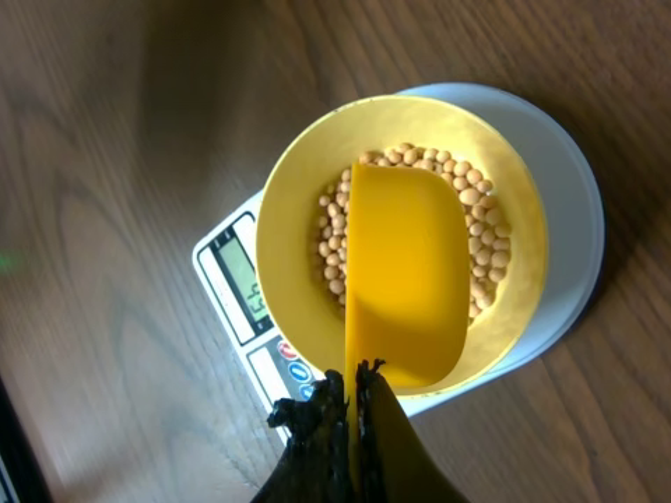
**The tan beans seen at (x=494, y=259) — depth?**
~20 cm

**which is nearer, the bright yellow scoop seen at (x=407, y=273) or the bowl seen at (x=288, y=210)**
the bright yellow scoop

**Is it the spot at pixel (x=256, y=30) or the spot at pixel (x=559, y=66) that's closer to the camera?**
the spot at pixel (x=559, y=66)

